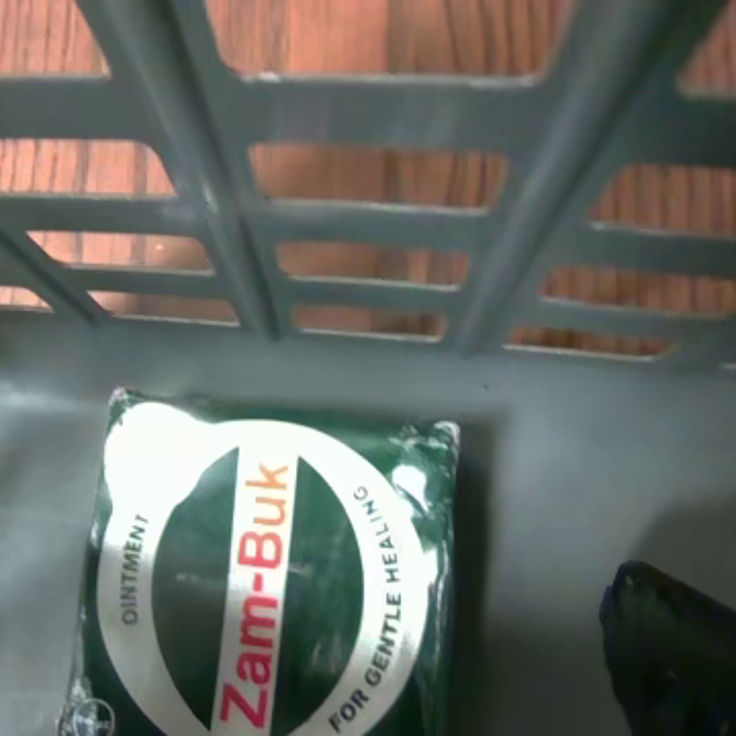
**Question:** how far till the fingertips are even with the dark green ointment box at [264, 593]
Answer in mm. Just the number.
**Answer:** 12

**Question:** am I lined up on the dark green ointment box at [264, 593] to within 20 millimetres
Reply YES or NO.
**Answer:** YES

